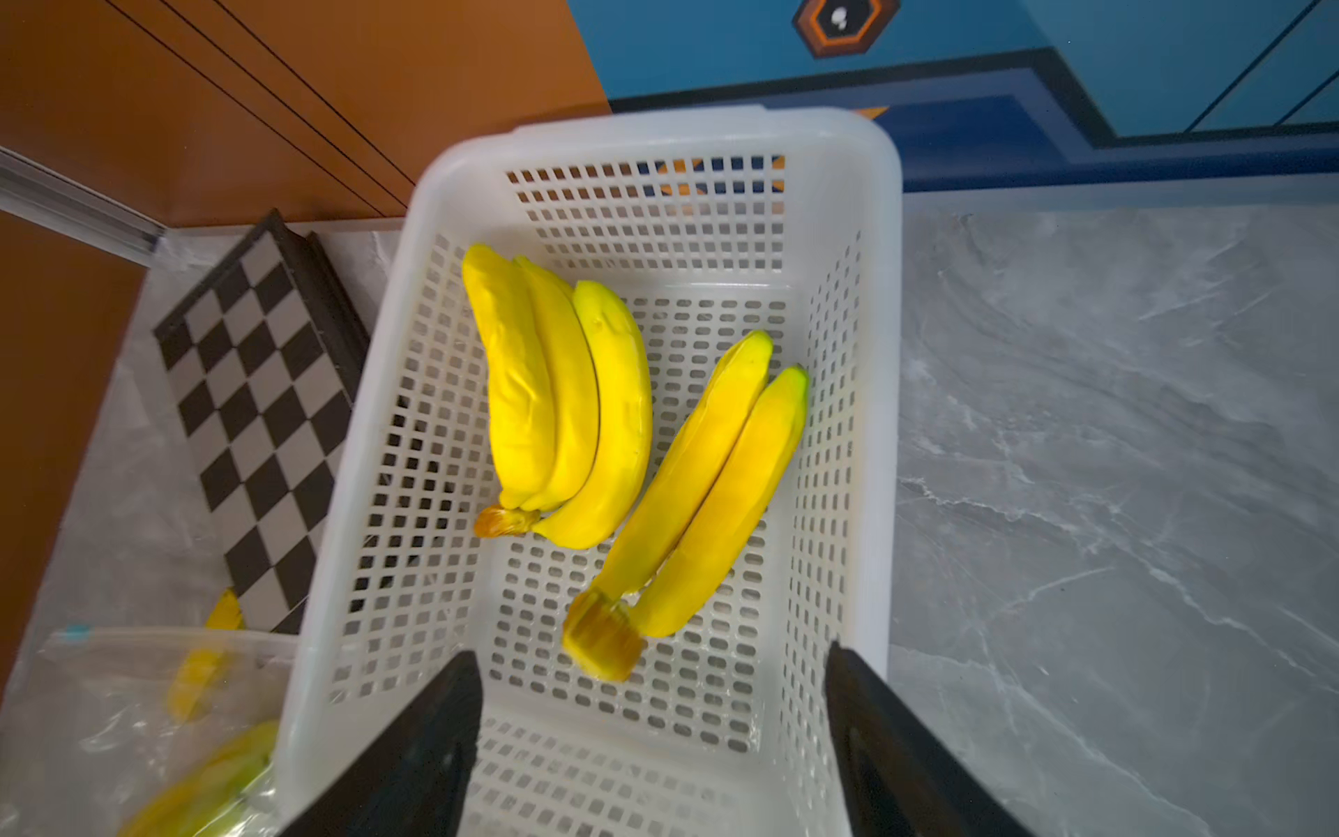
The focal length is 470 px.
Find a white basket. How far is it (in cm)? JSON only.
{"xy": [732, 213], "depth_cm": 27.4}
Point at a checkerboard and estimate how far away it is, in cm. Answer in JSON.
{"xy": [262, 341], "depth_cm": 38.9}
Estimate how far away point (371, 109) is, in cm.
33.1
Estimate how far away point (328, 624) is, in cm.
24.0
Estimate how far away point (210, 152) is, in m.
0.400
